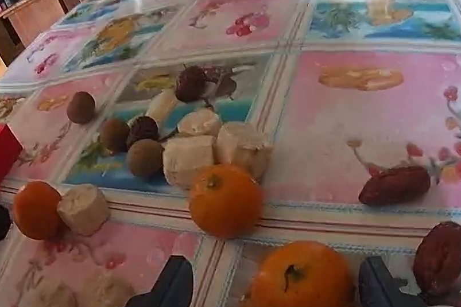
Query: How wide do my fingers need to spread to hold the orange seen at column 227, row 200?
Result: 3.1 centimeters
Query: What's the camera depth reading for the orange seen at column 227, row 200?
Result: 14.0 centimeters
